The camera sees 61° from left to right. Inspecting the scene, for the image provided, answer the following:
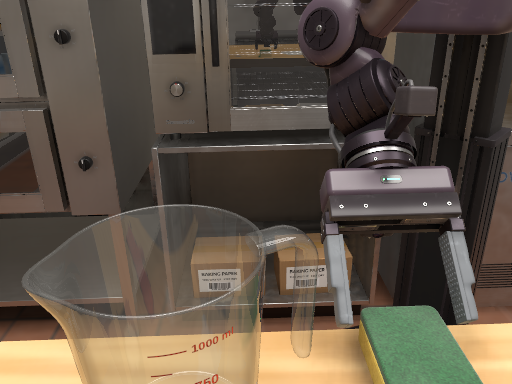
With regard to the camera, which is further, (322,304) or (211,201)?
(211,201)

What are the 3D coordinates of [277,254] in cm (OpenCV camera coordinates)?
(8.4, 24.4, 170.6)

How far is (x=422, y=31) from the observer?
689 mm

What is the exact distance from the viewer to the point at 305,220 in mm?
2289

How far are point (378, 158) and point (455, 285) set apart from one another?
0.123 metres

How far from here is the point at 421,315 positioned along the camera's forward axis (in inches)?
14.26

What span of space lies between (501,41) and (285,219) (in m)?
1.579

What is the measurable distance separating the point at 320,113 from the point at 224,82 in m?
0.318

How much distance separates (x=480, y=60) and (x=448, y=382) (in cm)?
70.0

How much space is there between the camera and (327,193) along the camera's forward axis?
0.380 meters

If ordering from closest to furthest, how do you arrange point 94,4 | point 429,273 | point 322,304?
1. point 429,273
2. point 94,4
3. point 322,304

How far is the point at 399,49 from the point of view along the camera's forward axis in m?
1.688

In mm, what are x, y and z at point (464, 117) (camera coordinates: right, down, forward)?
(417, -149, 874)

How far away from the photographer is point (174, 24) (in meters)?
1.272

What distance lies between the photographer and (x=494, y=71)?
31.97 inches

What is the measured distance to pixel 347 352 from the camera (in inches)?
14.53

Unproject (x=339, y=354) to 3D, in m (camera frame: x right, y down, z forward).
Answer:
(0.070, 0.137, 0.367)

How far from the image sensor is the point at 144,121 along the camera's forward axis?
178.3 centimetres

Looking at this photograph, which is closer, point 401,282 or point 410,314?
point 410,314

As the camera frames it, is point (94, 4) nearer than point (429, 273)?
No

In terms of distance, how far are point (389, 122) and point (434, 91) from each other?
0.067 meters

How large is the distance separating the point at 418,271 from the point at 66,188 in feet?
3.476

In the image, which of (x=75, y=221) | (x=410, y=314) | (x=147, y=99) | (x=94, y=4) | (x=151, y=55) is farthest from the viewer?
(x=75, y=221)
